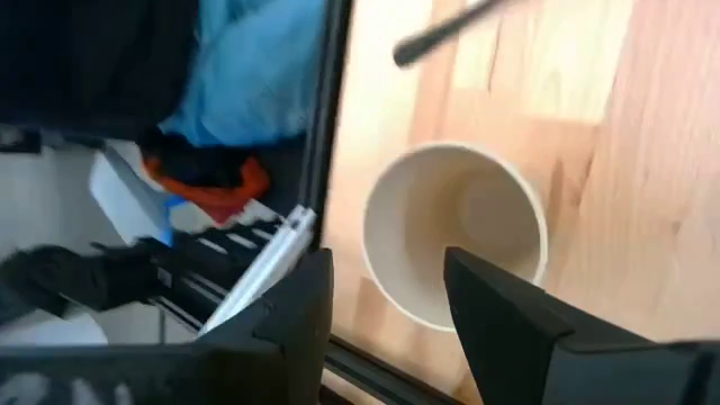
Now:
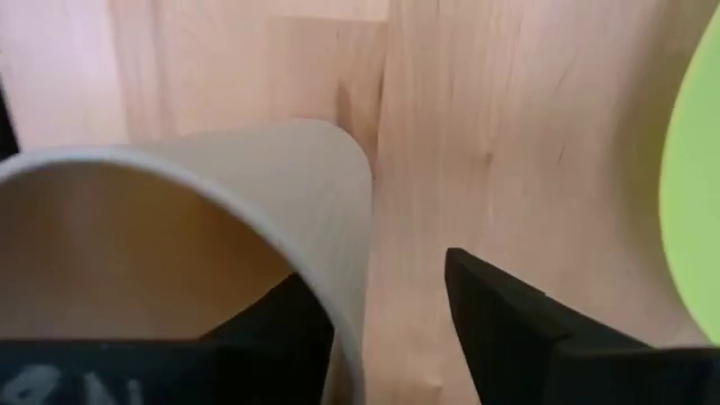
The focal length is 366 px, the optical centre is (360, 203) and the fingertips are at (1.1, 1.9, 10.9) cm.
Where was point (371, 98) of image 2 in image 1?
[580, 172]
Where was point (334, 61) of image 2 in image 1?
[557, 146]
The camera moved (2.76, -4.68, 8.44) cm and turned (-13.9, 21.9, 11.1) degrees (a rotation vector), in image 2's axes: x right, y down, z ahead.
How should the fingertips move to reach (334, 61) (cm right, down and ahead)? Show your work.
Match in image 1: (557, 146)
Lens distortion: small
With the camera's turn undone = (557, 146) rotated by (13.9, -21.9, -11.1) degrees = (387, 38)
Disparity in x = 387 - 334 = 53 px
Pixels from centre = 387 - 360 = 27 px
Depth = (focal length · move right - pixels from centre · move ahead) / disparity = (366 · 2.76 - 27 · 8.44) / 53 = (1010.16 - 227.88) / 53 = 782.28 / 53 = 14.8 cm
Right of the camera = (x - centre x) · depth / focal length = (334 - 360) · 14.8 / 366 = -1.1 cm
Down from the camera = (y - centre y) · depth / focal length = (61 - 203) · 14.8 / 366 = -5.7 cm
From the fingertips = (right, down, depth) - fingertips = (-1.1, -5.7, 14.8) - (1.1, 1.9, 10.9) = (-2.2, -7.6, 3.9) cm
Between the fingers? no
